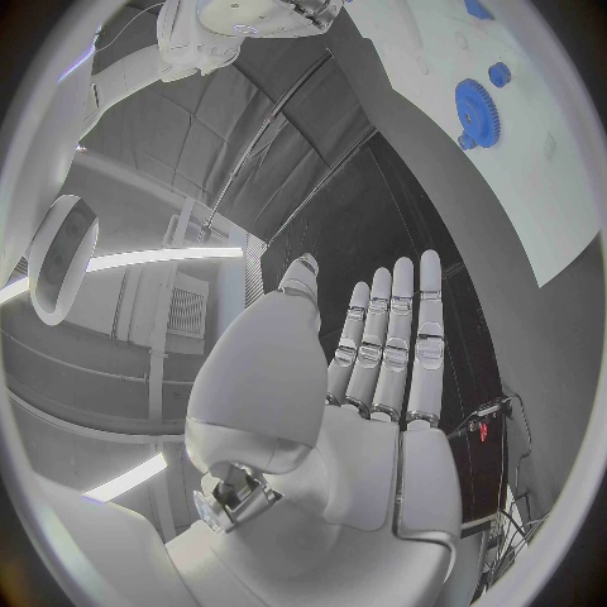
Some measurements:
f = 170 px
Q: In this photo, does the point at (191, 256) lie less than 30 inches from the point the shot was taken from? (yes/no)
A: no
Q: In this photo, does the point at (292, 229) lie less than 100 inches from the point the shot was taken from? (yes/no)
A: yes
Q: In this photo, does the point at (339, 124) lie less than 64 inches from the point the shot was taken from? (yes/no)
A: yes
Q: In this photo, does the point at (210, 141) lie less than 20 inches from the point the shot was taken from? (yes/no)
A: no
Q: In this photo, does the point at (339, 122) lie less than 60 inches from the point the shot was taken from? (yes/no)
A: yes
Q: In this photo, does the point at (454, 376) lie less than 10 inches from the point the shot was taken from? (yes/no)
A: no
Q: From the viewpoint of this shot, is the point at (220, 277) under 200 inches away? (yes/no)
A: yes
Q: What's the straight distance from the point at (292, 229) over to the point at (191, 256)? Use a full sentence.
A: From the point at (292, 229) to the point at (191, 256) it is 37.4 inches.
